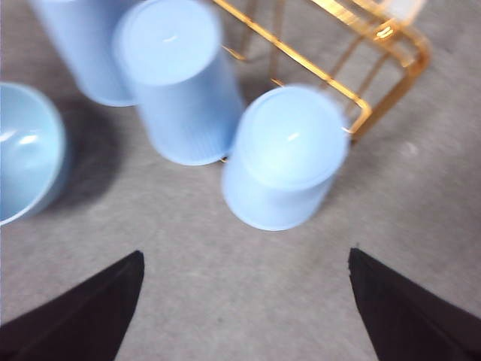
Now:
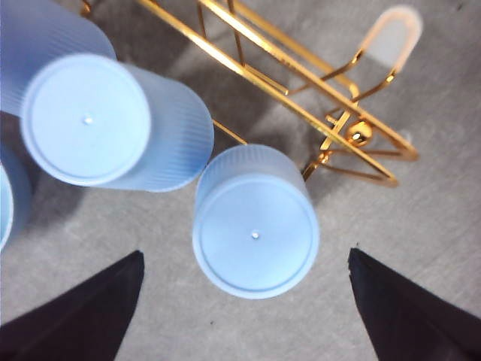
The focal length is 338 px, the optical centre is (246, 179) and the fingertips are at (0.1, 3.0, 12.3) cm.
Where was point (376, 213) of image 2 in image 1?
[386, 216]
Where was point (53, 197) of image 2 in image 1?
[86, 180]
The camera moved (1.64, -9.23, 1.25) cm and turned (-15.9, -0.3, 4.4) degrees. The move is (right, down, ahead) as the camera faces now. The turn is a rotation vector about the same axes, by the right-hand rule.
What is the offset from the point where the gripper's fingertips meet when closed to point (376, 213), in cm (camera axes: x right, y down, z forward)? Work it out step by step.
Match in image 1: (386, 216)
Lens distortion: small
Corrected for the turn = (386, 216) rotated by (15.9, 0.3, -4.4) degrees = (389, 110)
Shift in y = 110 − 213 = -103 px
Pixels from centre = 110 − 179 = -69 px
Depth = (focal length × move down − pixels from centre × move ahead) / shift = (338 × (-9.23) − (-69) × 1.25) / (-103) = (-3119.74 − (-86.25)) / (-103) = -3033.49 / (-103) = 29.5 cm
Right of the camera = (x − centre x) × depth / focal length = (376 − 246) × 29.5 / 338 = 11.3 cm
Down from the camera = (y − centre y) × depth / focal length = (213 − 179) × 29.5 / 338 = 3.0 cm
Offset = (right, down, depth) − fingertips = (11.3, 3.0, 29.5) − (0.1, 3.0, 12.3) = (11.2, 0.0, 17.2) cm
Between the fingers? no
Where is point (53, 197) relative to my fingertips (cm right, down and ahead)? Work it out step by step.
Match in image 1: (86, 180)
Lens distortion: small
Corrected for the turn = (86, 180) rotated by (15.9, 0.3, -4.4) degrees = (80, 97)
Shift in y = 97 − 197 = -100 px
Pixels from centre = 97 − 179 = -82 px
Depth = (focal length × move down − pixels from centre × move ahead) / shift = (338 × (-9.23) − (-82) × 1.25) / (-100) = (-3119.74 − (-102.5)) / (-100) = -3017.24 / (-100) = 30.2 cm
Right of the camera = (x − centre x) × depth / focal length = (53 − 246) × 30.2 / 338 = -17.2 cm
Down from the camera = (y − centre y) × depth / focal length = (197 − 179) × 30.2 / 338 = 1.6 cm
Offset = (right, down, depth) − fingertips = (-17.2, 1.6, 30.2) − (0.1, 3.0, 12.3) = (-17.3, -1.4, 17.9) cm
Between the fingers? no
